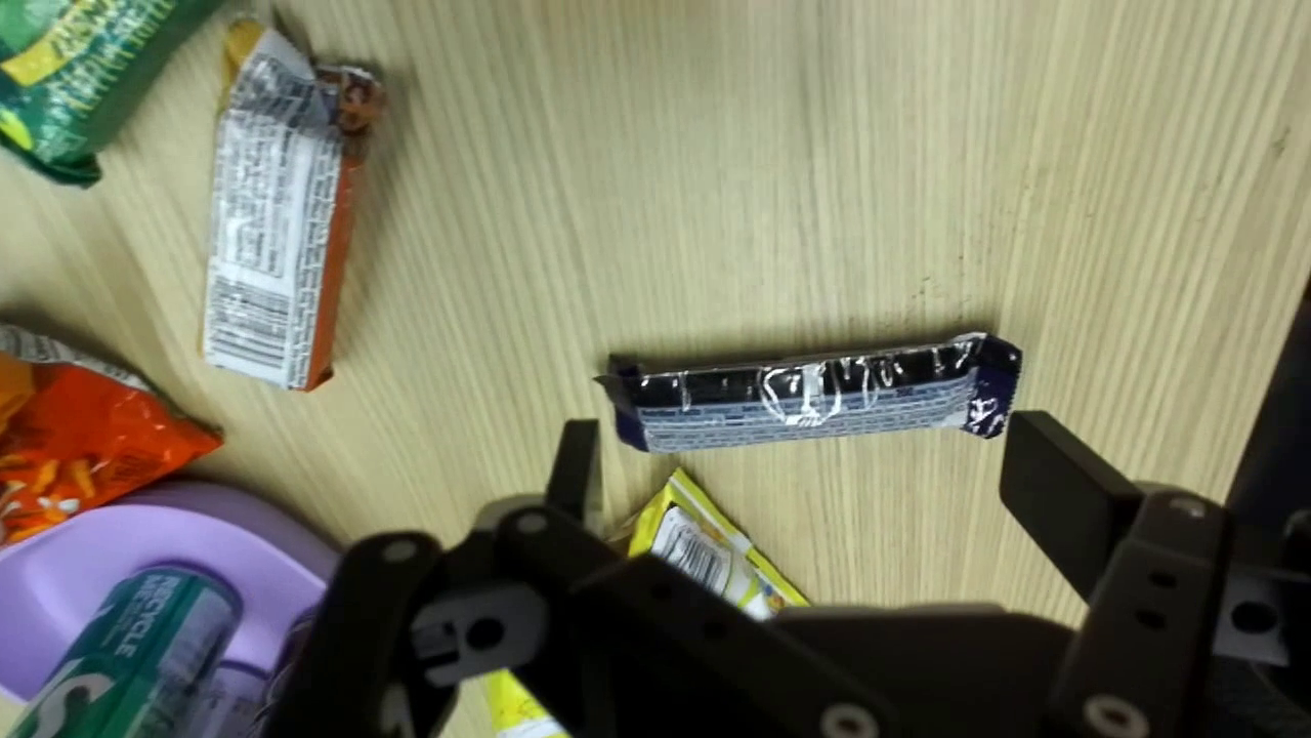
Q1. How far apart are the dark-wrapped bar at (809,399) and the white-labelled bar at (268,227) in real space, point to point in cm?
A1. A straight line from the dark-wrapped bar at (809,399) to the white-labelled bar at (268,227) would be 19.6cm long.

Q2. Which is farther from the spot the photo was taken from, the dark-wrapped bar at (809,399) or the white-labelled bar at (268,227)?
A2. Of the dark-wrapped bar at (809,399) and the white-labelled bar at (268,227), the one sitting further away is the dark-wrapped bar.

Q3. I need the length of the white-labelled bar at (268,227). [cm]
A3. The span of the white-labelled bar at (268,227) along its longest direction is 11.4cm.

